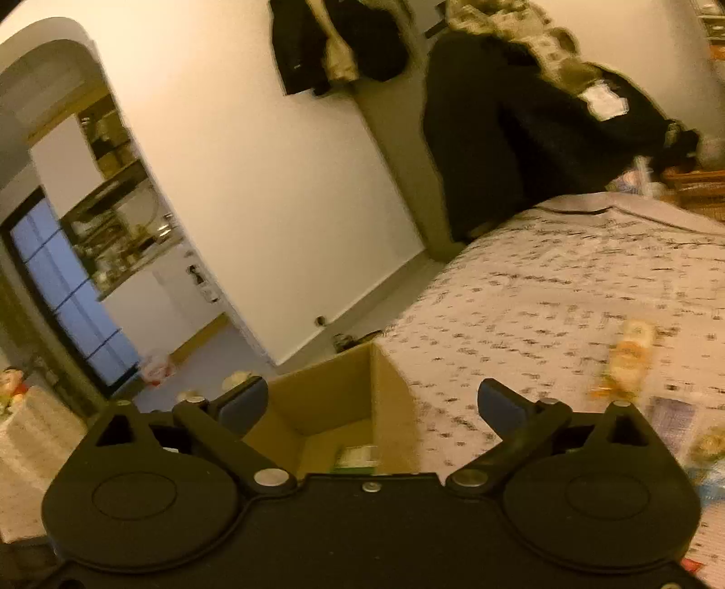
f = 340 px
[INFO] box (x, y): (326, 403)
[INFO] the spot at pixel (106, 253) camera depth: 80.8in.
